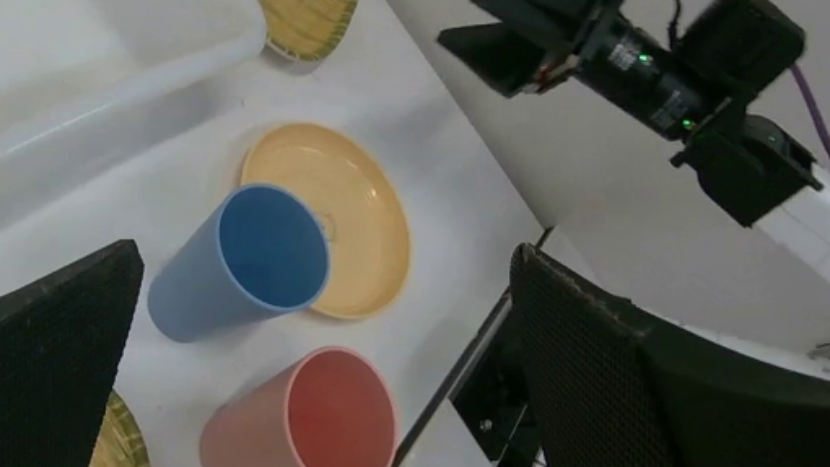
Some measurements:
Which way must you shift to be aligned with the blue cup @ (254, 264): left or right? left
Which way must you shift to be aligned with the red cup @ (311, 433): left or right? left
